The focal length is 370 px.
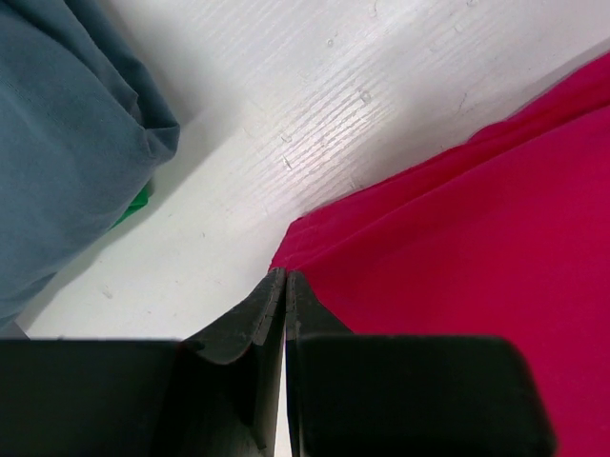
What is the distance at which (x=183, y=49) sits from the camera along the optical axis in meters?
0.188

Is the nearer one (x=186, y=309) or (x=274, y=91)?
(x=274, y=91)

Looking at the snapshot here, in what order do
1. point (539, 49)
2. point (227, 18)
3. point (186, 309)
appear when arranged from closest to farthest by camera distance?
point (539, 49) → point (227, 18) → point (186, 309)

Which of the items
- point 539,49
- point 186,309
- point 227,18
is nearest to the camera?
point 539,49

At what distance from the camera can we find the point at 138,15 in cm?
18.8

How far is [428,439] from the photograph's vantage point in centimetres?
3.0

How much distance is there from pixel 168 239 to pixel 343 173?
0.115 m

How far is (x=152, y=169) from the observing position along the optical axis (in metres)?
0.157

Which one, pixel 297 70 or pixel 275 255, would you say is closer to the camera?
pixel 297 70

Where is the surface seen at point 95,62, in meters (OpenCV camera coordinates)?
(-0.082, -0.069, 0.147)

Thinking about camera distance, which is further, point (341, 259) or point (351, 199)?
point (351, 199)

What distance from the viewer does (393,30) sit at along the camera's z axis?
16.2 cm

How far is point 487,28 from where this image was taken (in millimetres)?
153

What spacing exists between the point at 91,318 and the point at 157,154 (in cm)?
17.6

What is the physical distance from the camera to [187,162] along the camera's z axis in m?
0.208

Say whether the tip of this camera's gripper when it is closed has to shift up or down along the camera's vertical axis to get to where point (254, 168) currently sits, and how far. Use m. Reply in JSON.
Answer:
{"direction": "up", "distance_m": 0.052}

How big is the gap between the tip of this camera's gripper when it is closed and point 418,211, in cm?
6.0

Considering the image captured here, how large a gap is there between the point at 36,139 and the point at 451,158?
0.545 feet

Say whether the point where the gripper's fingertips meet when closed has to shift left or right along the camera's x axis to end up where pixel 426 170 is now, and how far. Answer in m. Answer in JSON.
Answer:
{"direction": "right", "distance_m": 0.062}

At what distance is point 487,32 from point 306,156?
0.310ft

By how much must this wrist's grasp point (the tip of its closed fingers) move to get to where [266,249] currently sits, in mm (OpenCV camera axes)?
(-14, -8, 64)

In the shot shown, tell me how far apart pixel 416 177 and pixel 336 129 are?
46mm

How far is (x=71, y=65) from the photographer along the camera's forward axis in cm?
13.5

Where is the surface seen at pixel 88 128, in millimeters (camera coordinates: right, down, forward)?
(-78, -39, 135)

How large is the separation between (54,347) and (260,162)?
6.67 inches

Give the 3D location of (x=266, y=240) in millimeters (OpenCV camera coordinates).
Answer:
(-19, 3, 211)

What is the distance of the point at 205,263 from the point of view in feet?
0.745
